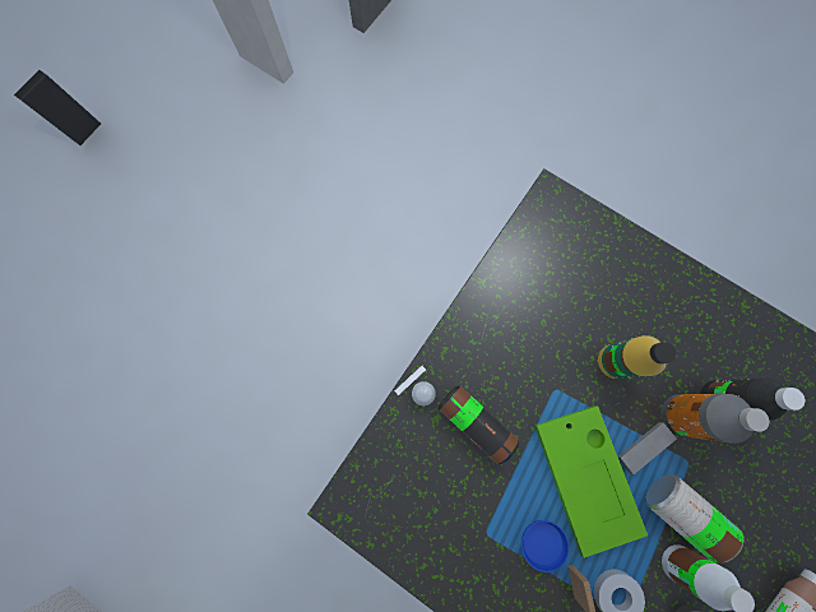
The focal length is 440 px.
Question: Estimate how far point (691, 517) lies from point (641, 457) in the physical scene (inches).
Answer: 4.0 inches

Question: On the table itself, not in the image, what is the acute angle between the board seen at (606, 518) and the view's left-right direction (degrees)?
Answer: 73°

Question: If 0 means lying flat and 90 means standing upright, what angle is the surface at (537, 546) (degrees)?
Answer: 0°

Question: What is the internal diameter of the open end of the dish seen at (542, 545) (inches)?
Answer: 2.8 inches

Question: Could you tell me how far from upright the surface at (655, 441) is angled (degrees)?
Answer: 90°

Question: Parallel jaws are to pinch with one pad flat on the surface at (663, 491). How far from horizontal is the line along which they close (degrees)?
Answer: 1°

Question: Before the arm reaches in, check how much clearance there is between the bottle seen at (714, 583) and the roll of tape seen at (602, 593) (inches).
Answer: 2.0 inches

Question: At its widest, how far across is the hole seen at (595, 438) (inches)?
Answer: 1.2 inches

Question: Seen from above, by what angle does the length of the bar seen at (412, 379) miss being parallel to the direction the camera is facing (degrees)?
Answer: 48°

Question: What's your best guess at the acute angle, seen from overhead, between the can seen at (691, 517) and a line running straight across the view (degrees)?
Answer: 42°

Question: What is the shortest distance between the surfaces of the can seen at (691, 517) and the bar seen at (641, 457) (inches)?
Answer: 1.1 inches

